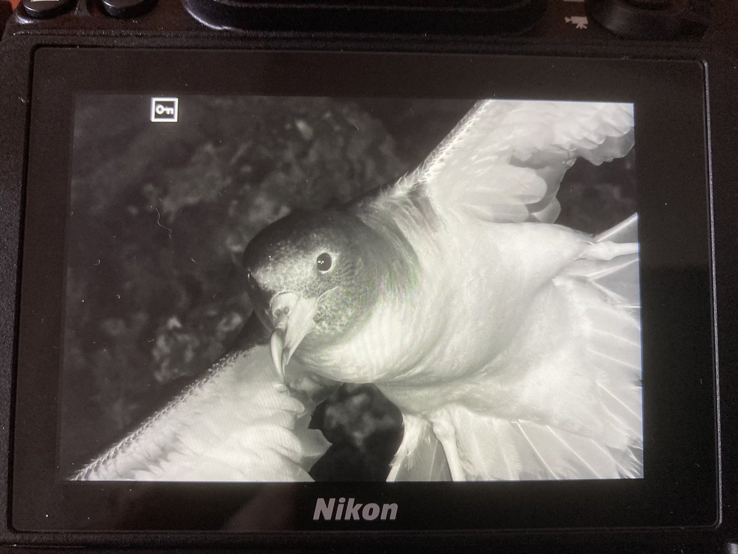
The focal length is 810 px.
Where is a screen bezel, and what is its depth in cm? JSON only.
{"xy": [420, 508], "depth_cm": 9.5}
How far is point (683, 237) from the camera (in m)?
0.10
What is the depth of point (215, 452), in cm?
9.4
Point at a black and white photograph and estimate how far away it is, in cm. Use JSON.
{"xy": [350, 289], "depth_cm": 9.7}
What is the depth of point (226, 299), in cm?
9.4
